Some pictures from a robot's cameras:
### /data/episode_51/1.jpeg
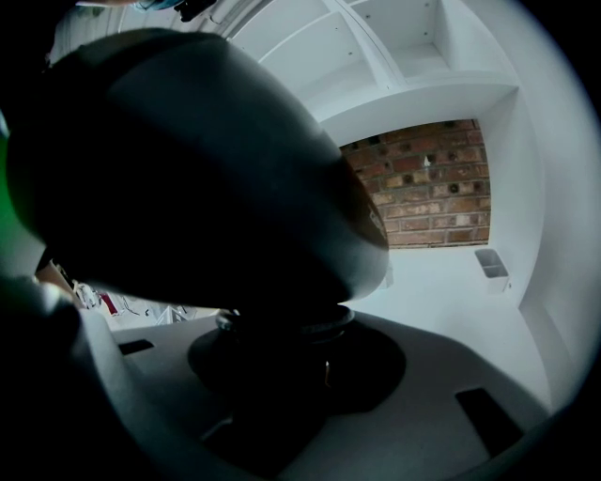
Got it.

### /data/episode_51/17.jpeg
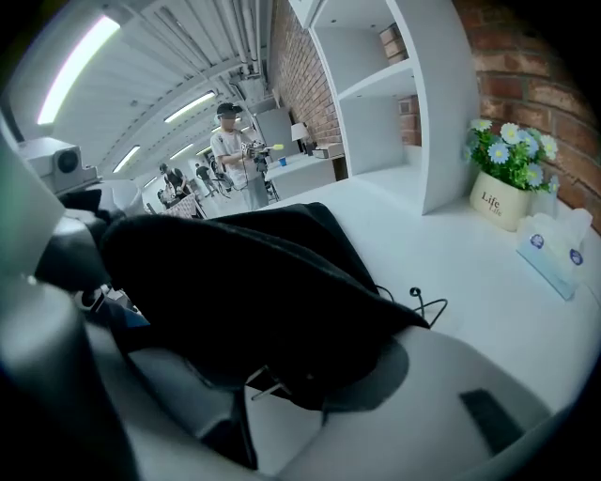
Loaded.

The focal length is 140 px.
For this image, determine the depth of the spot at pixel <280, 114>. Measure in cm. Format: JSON {"estimate_cm": 175.9}
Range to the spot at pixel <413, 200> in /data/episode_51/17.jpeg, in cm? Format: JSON {"estimate_cm": 25.1}
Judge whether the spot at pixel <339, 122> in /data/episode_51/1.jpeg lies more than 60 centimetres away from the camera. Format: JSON {"estimate": false}
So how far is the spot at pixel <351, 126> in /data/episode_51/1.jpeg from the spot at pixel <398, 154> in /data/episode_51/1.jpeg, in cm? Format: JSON {"estimate_cm": 25.9}
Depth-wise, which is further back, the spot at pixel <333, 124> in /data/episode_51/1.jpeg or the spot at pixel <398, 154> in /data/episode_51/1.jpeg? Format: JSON {"estimate": "spot at pixel <398, 154> in /data/episode_51/1.jpeg"}
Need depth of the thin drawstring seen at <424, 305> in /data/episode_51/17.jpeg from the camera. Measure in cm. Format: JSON {"estimate_cm": 11.9}
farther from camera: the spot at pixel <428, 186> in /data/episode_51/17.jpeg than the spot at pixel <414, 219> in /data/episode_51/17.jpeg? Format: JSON {"estimate": false}
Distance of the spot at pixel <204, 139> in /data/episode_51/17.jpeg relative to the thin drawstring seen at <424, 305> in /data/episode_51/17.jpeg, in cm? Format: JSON {"estimate_cm": 546.5}
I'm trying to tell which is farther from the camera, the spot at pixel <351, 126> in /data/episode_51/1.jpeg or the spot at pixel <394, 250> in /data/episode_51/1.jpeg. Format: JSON {"estimate": "spot at pixel <394, 250> in /data/episode_51/1.jpeg"}
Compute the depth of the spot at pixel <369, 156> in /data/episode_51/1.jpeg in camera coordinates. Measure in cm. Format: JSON {"estimate_cm": 48.9}
